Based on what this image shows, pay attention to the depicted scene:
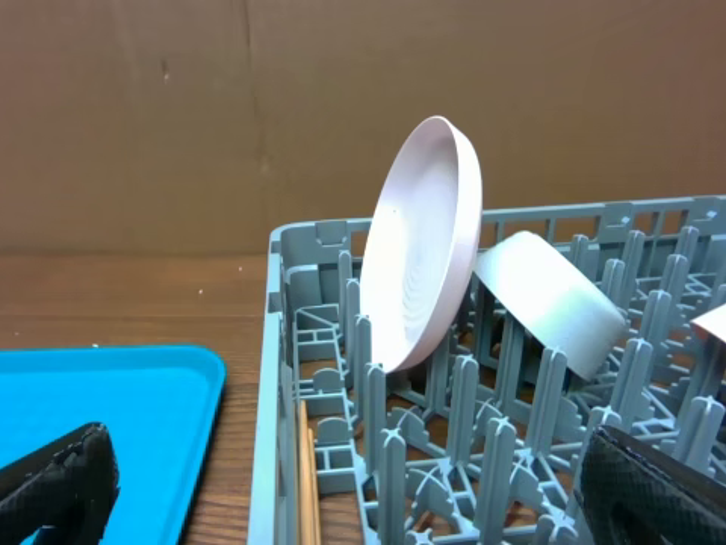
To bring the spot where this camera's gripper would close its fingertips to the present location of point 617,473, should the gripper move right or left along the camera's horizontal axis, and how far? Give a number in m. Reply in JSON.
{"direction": "right", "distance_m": 0.047}

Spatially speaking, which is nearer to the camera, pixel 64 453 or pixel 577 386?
pixel 64 453

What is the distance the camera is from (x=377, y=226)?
1.408ft

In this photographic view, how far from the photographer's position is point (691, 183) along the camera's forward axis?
57.8 cm

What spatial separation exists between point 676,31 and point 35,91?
0.716m

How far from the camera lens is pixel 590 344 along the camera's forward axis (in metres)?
0.312

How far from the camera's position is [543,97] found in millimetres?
545

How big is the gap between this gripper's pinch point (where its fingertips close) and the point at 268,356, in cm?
17.5

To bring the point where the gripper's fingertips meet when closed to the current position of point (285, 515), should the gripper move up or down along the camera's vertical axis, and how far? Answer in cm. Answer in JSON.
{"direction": "down", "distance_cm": 6.7}

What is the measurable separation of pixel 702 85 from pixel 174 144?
1.954 feet

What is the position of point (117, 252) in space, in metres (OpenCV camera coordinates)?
(-0.332, -0.028, 0.649)

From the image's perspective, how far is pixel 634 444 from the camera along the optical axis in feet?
0.276

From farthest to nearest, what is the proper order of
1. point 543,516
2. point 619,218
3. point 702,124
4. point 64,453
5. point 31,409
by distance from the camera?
point 702,124
point 619,218
point 31,409
point 543,516
point 64,453

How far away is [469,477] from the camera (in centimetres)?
30.6

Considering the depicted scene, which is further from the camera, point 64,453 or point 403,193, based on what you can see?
point 403,193

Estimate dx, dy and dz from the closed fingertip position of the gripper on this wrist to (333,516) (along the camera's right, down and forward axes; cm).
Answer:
(-1.4, 11.0, 19.4)

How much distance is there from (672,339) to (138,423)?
0.449 metres

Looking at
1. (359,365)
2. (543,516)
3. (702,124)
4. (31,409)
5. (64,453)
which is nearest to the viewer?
(64,453)

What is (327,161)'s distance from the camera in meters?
0.584

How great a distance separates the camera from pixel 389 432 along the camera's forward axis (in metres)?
0.222

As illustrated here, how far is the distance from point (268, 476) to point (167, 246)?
0.517 meters

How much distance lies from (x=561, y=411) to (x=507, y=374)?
0.041 metres

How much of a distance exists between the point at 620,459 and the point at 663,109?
582 millimetres

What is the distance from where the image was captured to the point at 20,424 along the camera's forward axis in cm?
35.8

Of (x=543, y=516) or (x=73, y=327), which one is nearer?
(x=543, y=516)

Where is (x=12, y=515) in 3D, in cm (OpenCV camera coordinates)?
(-4.9, 3.4, 6.6)

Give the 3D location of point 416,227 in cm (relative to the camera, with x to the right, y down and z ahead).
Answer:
(4.3, -3.6, 39.4)
